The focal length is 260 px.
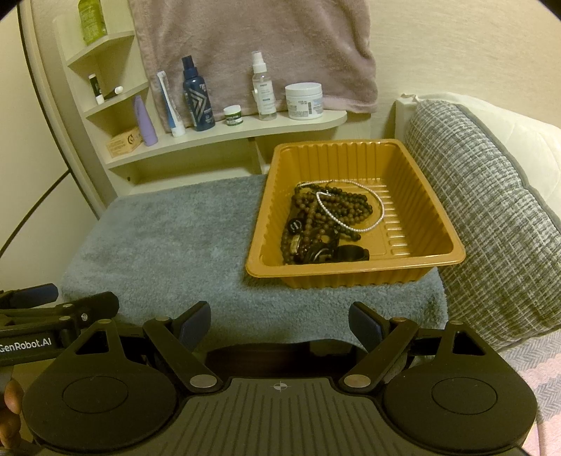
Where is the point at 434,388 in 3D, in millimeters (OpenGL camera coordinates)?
(37, -35, -47)

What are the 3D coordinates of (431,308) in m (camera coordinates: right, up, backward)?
(0.167, -0.073, -0.249)

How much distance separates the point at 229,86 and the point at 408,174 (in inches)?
13.22

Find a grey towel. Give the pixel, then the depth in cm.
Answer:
(168, 239), 37.0 cm

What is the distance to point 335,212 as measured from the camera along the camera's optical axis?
0.34m

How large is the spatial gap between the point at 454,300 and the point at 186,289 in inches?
12.43

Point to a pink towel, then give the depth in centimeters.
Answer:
[251,46], 35.1 centimeters

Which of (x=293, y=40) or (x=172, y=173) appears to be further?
(x=172, y=173)

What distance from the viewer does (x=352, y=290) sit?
0.883 ft

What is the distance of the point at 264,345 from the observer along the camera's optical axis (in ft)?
0.80

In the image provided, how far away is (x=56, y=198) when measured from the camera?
17.76 inches

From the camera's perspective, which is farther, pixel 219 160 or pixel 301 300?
pixel 219 160

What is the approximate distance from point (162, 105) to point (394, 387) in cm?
54.3

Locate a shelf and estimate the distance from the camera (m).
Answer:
(224, 137), 0.404 m

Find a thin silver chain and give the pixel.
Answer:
[383, 211]

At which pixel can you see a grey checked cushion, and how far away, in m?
[491, 218], 0.206 m

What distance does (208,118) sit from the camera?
422 millimetres

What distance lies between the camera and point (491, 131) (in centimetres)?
23.3

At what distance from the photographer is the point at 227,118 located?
1.363ft

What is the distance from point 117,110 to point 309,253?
0.51 m

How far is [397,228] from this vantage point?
0.32 metres

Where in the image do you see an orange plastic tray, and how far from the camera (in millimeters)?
(432, 198), 256 millimeters

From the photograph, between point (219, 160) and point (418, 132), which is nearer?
point (418, 132)
